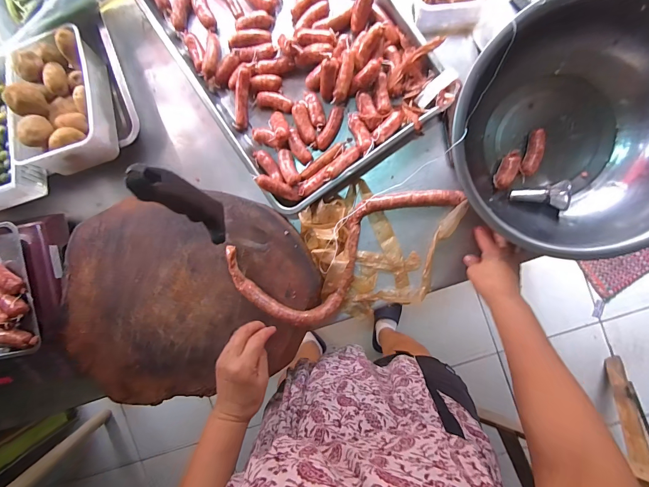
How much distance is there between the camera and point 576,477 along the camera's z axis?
0.301 meters

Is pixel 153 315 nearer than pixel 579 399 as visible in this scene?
No

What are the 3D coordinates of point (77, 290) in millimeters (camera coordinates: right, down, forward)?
(-445, 84, 574)

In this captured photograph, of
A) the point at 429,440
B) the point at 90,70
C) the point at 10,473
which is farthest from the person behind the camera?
the point at 10,473

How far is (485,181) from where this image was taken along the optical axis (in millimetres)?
590

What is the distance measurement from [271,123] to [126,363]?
1.671 ft

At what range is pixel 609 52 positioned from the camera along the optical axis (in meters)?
0.501

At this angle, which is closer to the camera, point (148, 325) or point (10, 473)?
point (148, 325)

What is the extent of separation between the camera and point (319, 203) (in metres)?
0.602

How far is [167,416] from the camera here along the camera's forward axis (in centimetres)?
145.5

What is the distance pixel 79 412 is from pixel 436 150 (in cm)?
175.0

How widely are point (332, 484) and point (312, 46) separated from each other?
631 mm

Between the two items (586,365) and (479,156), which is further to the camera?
(586,365)

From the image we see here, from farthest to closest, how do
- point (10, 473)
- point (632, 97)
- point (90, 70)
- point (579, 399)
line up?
point (10, 473) > point (90, 70) > point (632, 97) > point (579, 399)

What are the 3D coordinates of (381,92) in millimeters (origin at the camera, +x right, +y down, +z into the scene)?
(105, -276, 583)

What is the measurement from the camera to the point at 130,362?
1.838 feet

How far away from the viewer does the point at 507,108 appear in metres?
0.568

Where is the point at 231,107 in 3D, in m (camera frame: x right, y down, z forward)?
(-0.191, -0.278, 0.651)

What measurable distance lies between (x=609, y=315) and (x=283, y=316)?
1.363 metres

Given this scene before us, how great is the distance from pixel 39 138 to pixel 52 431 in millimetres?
1332

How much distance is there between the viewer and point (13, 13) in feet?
1.995

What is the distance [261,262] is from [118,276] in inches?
10.33

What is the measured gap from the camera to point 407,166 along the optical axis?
616mm
